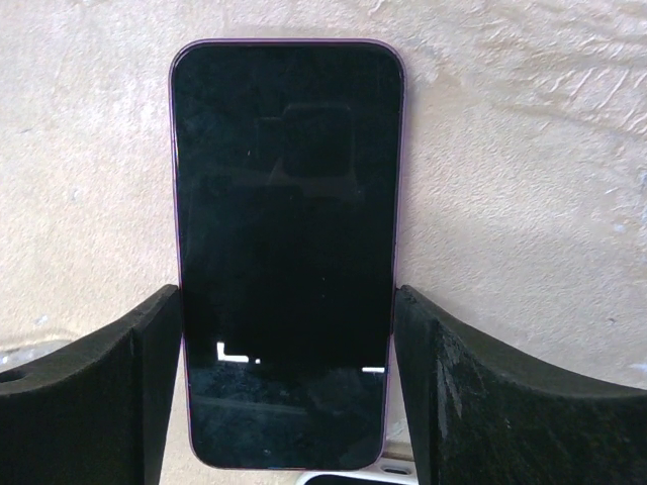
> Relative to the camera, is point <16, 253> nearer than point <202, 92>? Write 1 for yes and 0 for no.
0
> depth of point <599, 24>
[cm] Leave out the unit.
12.9
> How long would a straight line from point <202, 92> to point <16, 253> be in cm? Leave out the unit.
10.6
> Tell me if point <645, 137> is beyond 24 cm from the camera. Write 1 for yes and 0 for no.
0
